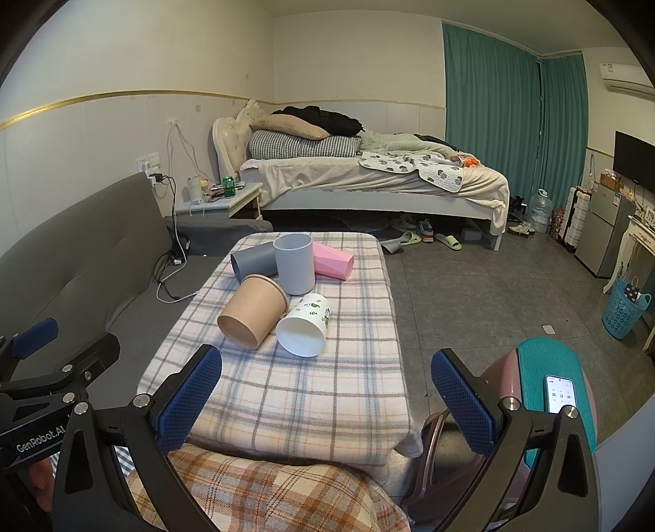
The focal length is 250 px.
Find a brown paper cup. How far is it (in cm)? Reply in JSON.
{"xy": [254, 310], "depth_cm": 34.4}
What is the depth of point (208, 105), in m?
1.32
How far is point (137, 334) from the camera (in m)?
0.63
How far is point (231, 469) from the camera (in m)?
0.20
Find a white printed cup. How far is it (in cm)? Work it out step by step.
Location: (305, 325)
Opposite edges: (279, 320), (327, 328)
Size in the image = √((327 − 279)² + (328 − 320)²) = 49 px
Actual size ≈ 6.5 cm
Distance from the camera = focal length × actual size / size in the image = 250 × 6.5 / 49 = 33.2 cm
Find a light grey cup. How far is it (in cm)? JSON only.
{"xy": [293, 264], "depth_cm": 43.9}
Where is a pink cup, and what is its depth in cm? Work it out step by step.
Location: (332, 260)
Opposite edges: (327, 276), (334, 248)
Size in the image = √((334 − 327)² + (276 − 248)²) = 29 px
Actual size ≈ 6.0 cm
Distance from the camera = focal length × actual size / size in the image = 250 × 6.0 / 29 = 51.7 cm
